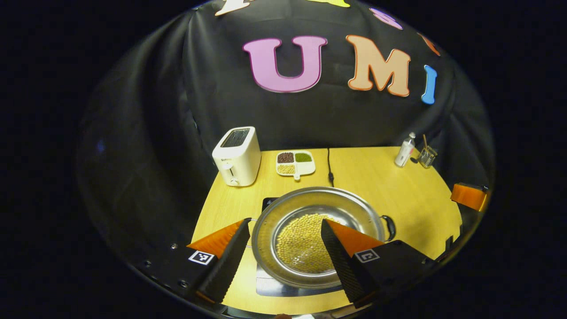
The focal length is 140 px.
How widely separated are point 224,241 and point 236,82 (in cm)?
56.7

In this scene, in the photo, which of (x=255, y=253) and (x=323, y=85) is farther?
(x=323, y=85)

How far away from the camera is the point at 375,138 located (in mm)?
595

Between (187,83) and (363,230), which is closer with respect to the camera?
(363,230)

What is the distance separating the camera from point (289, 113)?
0.544m

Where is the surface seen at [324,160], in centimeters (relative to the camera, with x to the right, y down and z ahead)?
(16.4, -0.8, 56.1)

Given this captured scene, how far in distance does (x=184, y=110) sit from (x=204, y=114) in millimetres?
119

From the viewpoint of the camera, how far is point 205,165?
749mm

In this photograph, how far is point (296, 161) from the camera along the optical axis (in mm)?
552

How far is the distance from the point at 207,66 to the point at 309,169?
2.056 feet

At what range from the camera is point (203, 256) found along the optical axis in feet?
0.184

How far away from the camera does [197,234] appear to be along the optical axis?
321 millimetres

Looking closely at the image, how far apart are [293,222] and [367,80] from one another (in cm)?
61.3

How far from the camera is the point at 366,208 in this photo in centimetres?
27.0

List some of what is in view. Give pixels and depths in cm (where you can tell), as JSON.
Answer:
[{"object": "glass cup", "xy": [426, 156]}, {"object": "small bottle", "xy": [405, 149]}, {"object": "steel pot", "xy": [310, 204], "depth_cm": 32.9}, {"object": "black induction cooktop", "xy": [268, 204]}, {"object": "black cable", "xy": [329, 166]}, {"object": "white toaster", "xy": [237, 156], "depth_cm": 39.9}]

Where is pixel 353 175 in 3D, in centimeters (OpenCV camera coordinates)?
(25.9, 5.5, 48.1)

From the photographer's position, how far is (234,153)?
1.320 feet

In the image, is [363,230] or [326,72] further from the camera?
[326,72]
